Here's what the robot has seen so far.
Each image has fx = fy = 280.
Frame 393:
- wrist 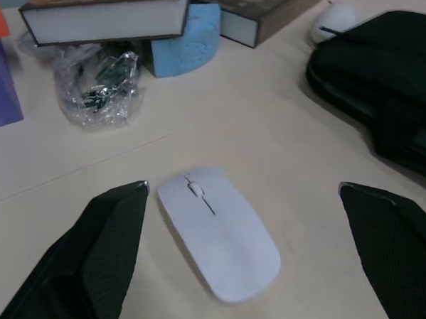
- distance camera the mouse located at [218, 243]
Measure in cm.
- Around 20 centimetres.
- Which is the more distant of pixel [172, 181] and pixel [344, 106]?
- Pixel [344, 106].
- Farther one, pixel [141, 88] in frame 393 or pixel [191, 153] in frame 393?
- Pixel [141, 88] in frame 393.
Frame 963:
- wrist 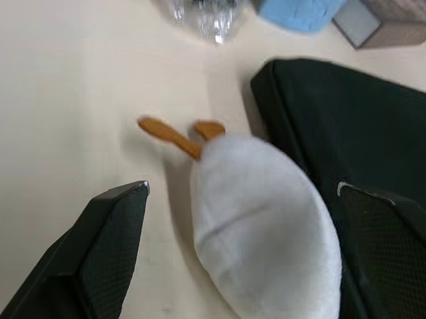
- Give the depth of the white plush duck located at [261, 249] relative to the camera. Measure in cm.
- Around 11 centimetres.
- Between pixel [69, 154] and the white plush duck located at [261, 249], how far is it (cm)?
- Around 10 centimetres.
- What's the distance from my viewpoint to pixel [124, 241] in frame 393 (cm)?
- Around 8 centimetres.
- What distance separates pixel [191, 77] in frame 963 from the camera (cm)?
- Around 19 centimetres.
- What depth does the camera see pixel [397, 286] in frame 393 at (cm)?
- Around 7 centimetres.
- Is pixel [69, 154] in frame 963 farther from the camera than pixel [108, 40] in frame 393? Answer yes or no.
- No.
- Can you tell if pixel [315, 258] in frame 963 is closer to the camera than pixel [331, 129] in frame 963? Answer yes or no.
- Yes.
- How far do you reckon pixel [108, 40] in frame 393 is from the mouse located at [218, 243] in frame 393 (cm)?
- Around 26 centimetres.
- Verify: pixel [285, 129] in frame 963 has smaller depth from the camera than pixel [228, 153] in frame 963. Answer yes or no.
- No.
